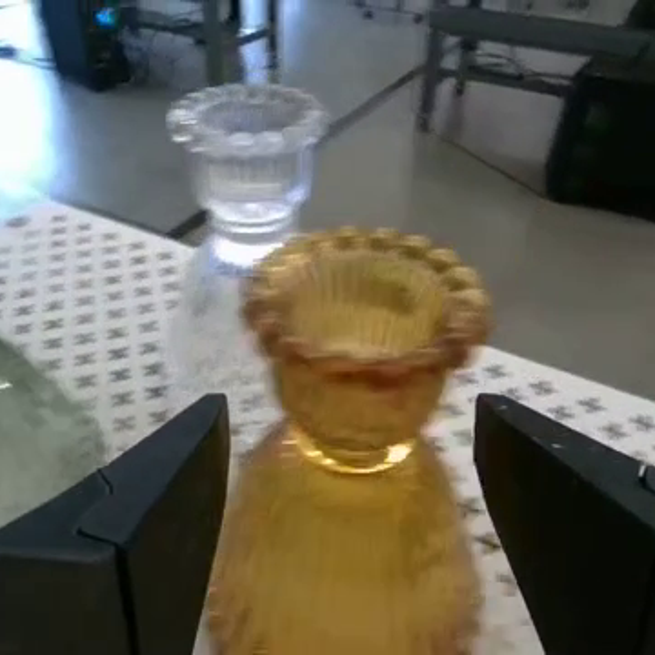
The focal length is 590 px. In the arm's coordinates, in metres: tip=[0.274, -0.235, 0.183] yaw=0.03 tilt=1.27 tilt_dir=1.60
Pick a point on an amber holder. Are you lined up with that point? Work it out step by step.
Amber holder: pixel (352, 437)
Spot straight below the gripper: (365, 423)
Gap right in the image ≈ -0.003 m
Gap up in the image ≈ -0.013 m
Image right, in the arm's axes = (cos(yaw), sin(yaw)) = (cos(0.03), sin(0.03)) = (1.000, 0.030)
Image up, in the arm's axes = (-sin(yaw), cos(yaw)) = (-0.030, 1.000)
Move = gap right · image right + gap up · image up = -0.003 · (1.000, 0.030) + (-0.013) · (-0.030, 1.000) = (-0.003, -0.013) m
New position = tip + move = (0.274, -0.235) + (-0.003, -0.013) = (0.271, -0.248) m
Distance to move = √((-0.003)² + (-0.013)²) = 0.013 m
Lined up (within 0.02 m)? 0.013 < 0.02, so yes
